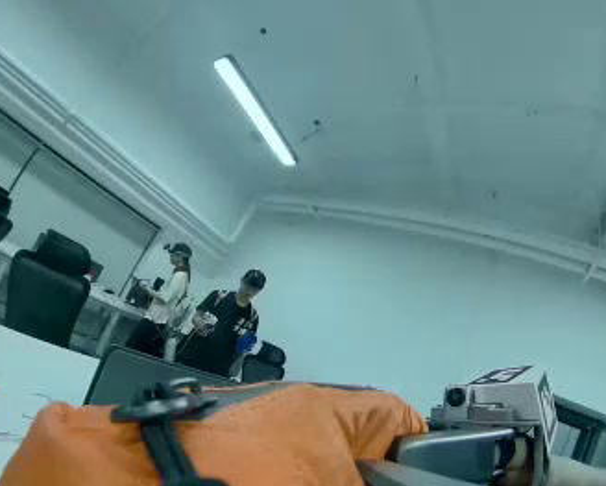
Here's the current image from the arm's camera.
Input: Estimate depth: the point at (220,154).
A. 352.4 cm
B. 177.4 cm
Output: A
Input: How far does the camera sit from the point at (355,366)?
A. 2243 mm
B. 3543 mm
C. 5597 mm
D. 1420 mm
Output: A
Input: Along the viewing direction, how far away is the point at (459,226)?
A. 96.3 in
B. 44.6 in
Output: A
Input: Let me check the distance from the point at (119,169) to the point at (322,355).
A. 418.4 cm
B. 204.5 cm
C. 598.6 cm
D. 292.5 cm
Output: D
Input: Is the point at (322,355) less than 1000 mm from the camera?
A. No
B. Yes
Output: A
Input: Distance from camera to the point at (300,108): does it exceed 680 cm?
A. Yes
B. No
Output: B
